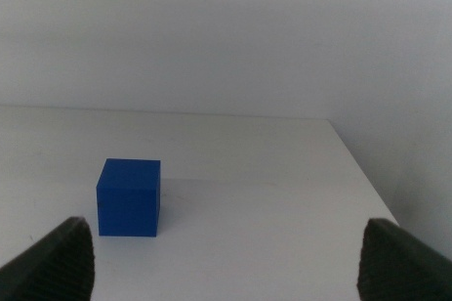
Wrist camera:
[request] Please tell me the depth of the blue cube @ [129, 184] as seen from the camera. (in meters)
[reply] 0.376 m
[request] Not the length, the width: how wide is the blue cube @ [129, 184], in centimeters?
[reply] 5.2 cm
